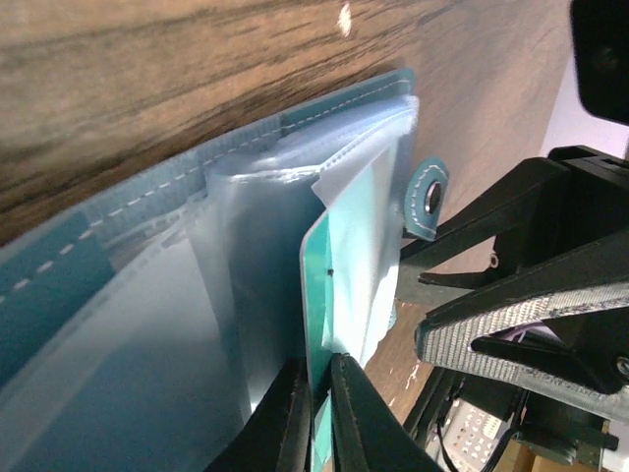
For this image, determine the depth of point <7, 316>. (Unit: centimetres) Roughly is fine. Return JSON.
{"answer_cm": 5}
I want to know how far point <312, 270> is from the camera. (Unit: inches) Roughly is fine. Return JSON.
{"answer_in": 3}
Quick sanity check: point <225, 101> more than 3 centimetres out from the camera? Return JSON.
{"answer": true}
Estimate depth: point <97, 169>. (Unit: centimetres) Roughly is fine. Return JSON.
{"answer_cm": 5}
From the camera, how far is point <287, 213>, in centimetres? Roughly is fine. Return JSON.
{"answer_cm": 8}
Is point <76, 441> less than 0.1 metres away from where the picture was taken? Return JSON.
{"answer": true}
